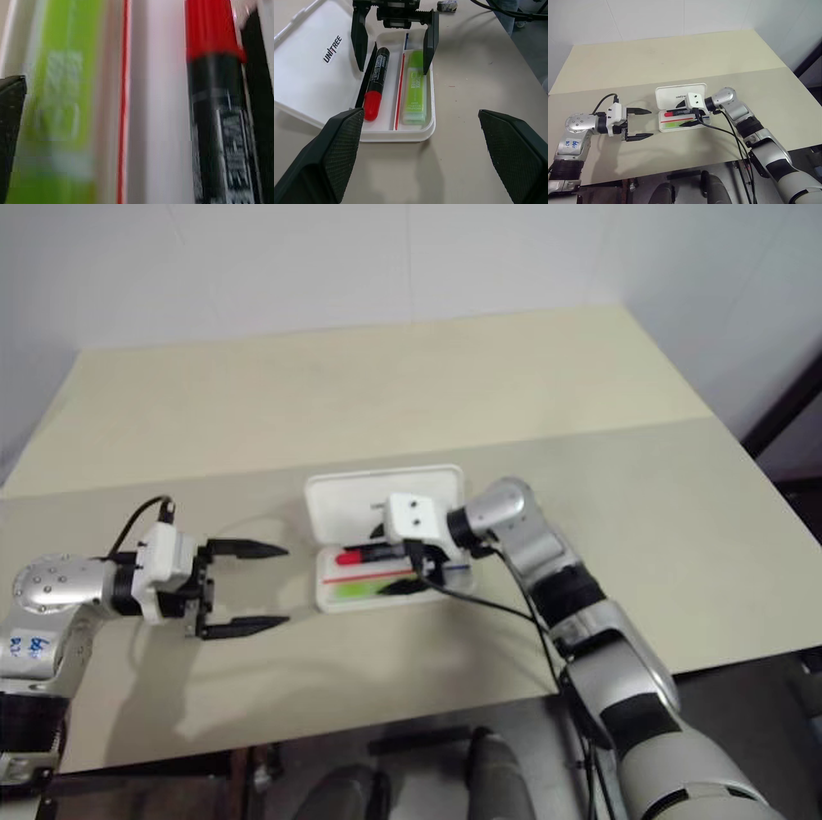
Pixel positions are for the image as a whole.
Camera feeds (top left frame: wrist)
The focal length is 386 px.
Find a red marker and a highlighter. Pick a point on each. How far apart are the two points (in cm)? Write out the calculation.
Red marker: at (217, 83), depth: about 11.8 cm
Highlighter: at (60, 150), depth: about 10.2 cm
Gap across the image: about 4.9 cm
Depth gap = 11.8 - 10.2 = 1.6 cm
Total distance = sqrt(gap across the image^2 + depth gap^2) = sqrt(4.9^2 + 1.6^2) = 5.2 cm
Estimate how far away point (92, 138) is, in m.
0.11
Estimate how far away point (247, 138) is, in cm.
10.9
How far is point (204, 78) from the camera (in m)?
0.12
